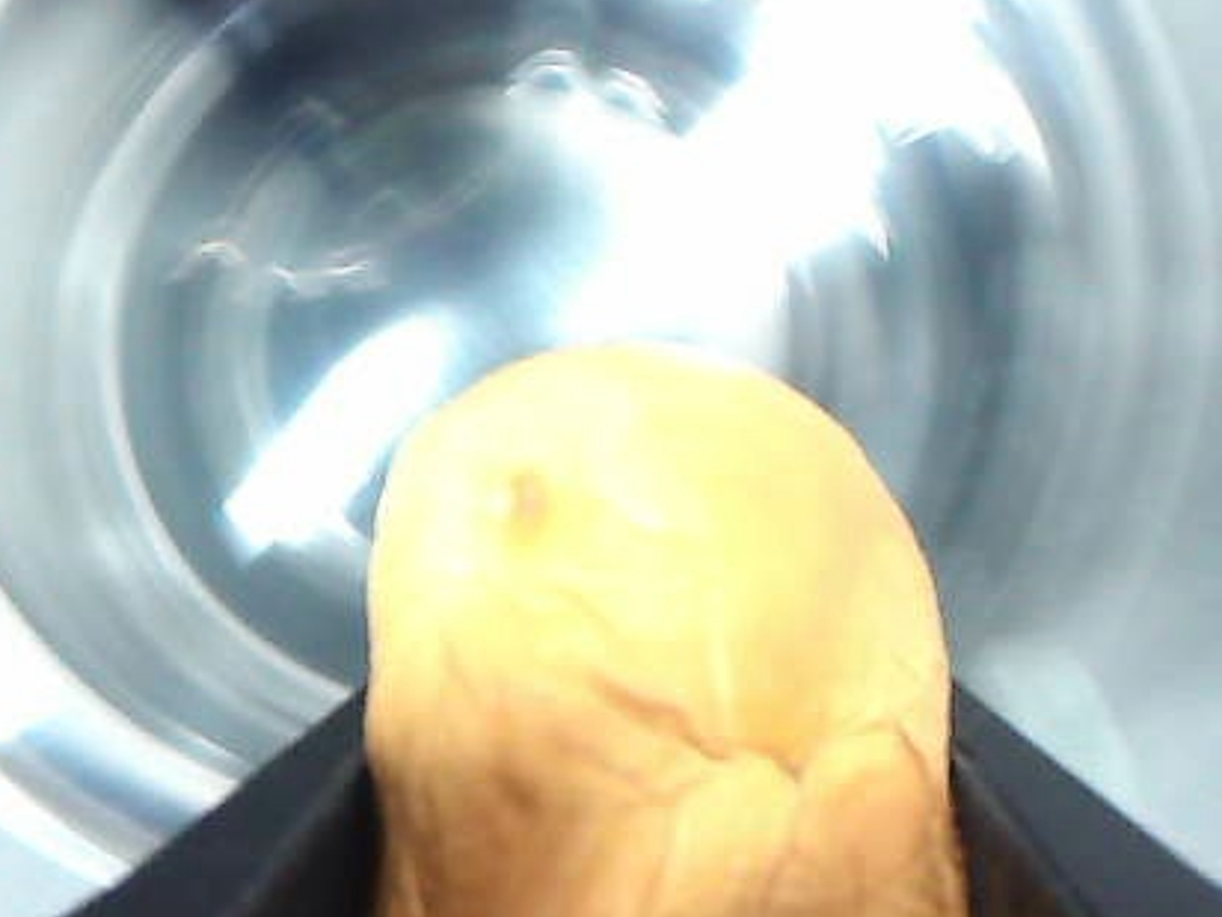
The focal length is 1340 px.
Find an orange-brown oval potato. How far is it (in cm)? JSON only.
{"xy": [671, 891], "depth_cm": 9.4}
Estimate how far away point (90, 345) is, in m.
0.29
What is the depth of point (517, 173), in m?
0.34
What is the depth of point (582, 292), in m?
0.34
